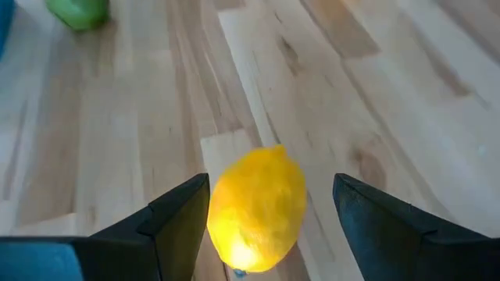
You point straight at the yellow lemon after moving 0.7 cm to the left and 1.0 cm down.
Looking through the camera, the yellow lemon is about 11.7 cm away.
